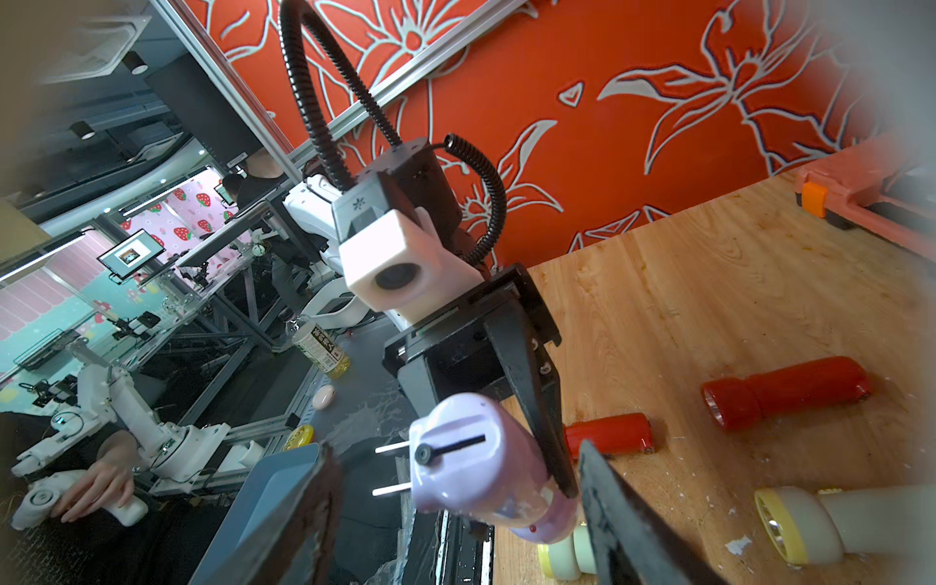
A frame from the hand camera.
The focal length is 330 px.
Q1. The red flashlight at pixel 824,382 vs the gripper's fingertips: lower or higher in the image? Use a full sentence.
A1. The red flashlight at pixel 824,382 is higher in the image.

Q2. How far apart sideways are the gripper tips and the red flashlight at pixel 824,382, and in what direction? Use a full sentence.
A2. Lining my fingers up with the red flashlight at pixel 824,382 takes a sideways move of 13.3 in right.

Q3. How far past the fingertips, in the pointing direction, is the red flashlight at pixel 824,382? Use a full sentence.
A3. Moving straight along its axis, the tool tip reaches the level of the red flashlight at pixel 824,382 after 6.8 in.

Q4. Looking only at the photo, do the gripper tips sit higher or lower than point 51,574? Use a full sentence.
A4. In the photo, the gripper tips appear higher than point 51,574.

